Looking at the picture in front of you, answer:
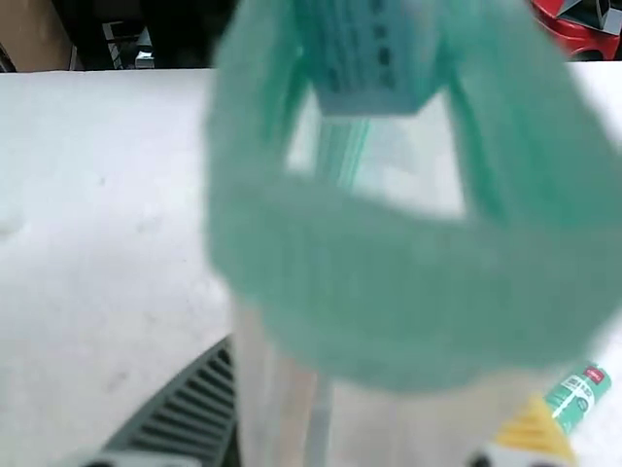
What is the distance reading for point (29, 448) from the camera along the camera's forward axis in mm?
218

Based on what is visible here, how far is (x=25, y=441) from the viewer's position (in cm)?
21.9

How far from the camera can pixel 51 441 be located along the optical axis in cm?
22.1

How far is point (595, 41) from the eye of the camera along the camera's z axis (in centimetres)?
130.3

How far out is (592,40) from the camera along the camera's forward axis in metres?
1.302

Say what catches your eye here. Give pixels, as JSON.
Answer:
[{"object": "green pouch", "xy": [389, 292]}]

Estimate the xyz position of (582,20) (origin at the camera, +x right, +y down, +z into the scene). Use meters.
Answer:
(0.837, -0.616, 1.304)

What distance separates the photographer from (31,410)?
0.227 m

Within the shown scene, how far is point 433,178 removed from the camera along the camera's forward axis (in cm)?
40.5

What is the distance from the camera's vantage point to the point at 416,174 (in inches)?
16.00
